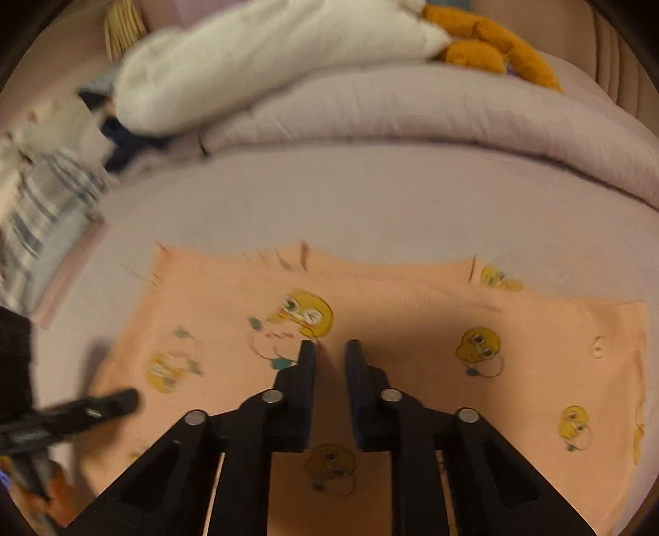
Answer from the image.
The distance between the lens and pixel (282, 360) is 12.7 cm.
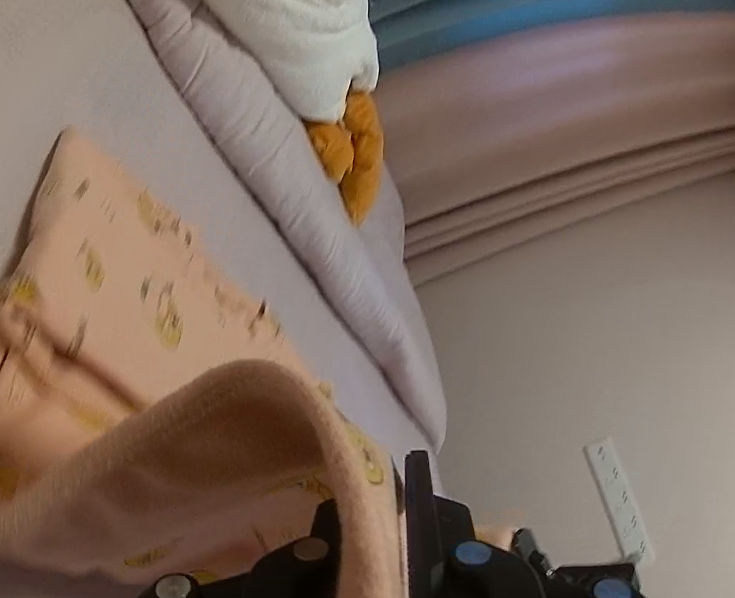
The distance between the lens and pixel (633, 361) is 138.4 cm.
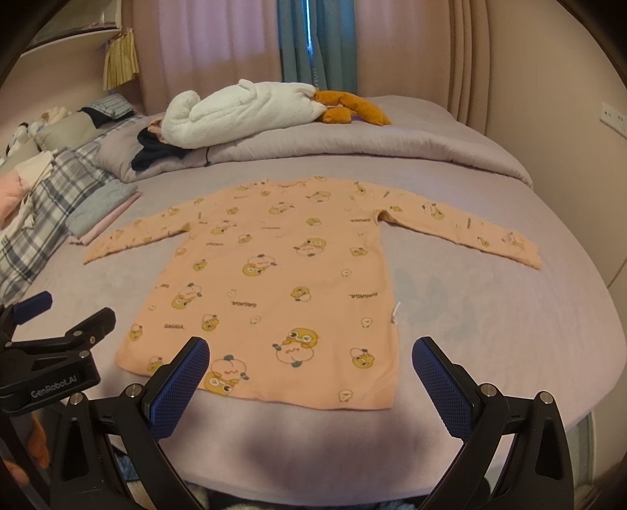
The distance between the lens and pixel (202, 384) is 21.2 cm.
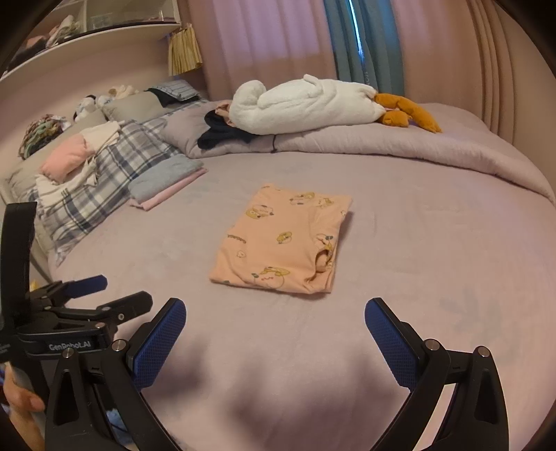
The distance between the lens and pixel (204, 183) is 61.1 cm.
